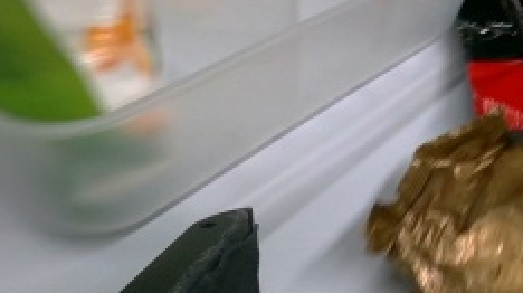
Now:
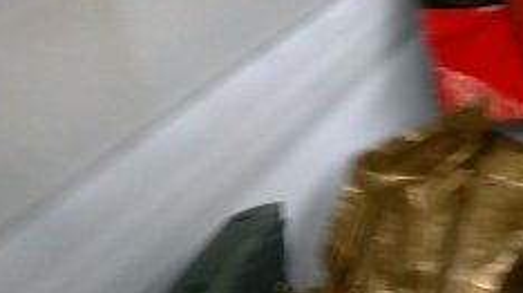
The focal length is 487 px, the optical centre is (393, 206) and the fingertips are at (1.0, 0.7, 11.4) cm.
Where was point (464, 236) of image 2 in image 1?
[488, 194]
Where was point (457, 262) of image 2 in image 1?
[482, 206]
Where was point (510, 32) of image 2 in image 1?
out of view
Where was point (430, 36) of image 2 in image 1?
[473, 78]
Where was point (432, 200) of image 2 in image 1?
[468, 173]
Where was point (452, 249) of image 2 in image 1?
[479, 200]
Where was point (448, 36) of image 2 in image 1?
[485, 78]
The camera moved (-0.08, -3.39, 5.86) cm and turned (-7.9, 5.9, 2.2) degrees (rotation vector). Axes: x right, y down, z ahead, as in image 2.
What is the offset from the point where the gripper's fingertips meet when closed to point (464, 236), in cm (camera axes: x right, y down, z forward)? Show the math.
Match in image 1: (488, 194)
Lens distortion: small
Without the rotation = (488, 194) rotated by (7.9, -5.9, -2.2) degrees = (436, 124)
Parallax in y = 124 - 236 = -112 px
Pixels from centre = 124 - 206 = -82 px
Depth = (focal length * move down - pixels from centre * move ahead) / parallax = (487 * (-3.39) - (-82) * 5.86) / (-112) = (-1650.93 - (-480.52)) / (-112) = -1170.41 / (-112) = 10.5 cm
Right of the camera = (x - centre x) * depth / focal length = (464 - 393) * 10.5 / 487 = 1.5 cm
Down from the camera = (y - centre y) * depth / focal length = (236 - 206) * 10.5 / 487 = 0.6 cm
Offset = (right, down, depth) - fingertips = (1.5, 0.6, 10.5) - (1.0, 0.7, 11.4) = (0.5, -0.1, -0.9) cm
Between the fingers? yes
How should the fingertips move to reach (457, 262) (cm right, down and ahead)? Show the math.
Match in image 1: (482, 206)
Lens distortion: small
Without the rotation = (482, 206) rotated by (7.9, -5.9, -2.2) degrees = (430, 136)
Parallax in y = 136 - 262 = -126 px
Pixels from centre = 136 - 206 = -70 px
Depth = (focal length * move down - pixels from centre * move ahead) / parallax = (487 * (-3.39) - (-70) * 5.86) / (-126) = (-1650.93 - (-410.2)) / (-126) = -1240.73 / (-126) = 9.8 cm
Right of the camera = (x - centre x) * depth / focal length = (457 - 393) * 9.8 / 487 = 1.3 cm
Down from the camera = (y - centre y) * depth / focal length = (262 - 206) * 9.8 / 487 = 1.1 cm
Offset = (right, down, depth) - fingertips = (1.3, 1.1, 9.8) - (1.0, 0.7, 11.4) = (0.3, 0.4, -1.6) cm
Between the fingers? yes
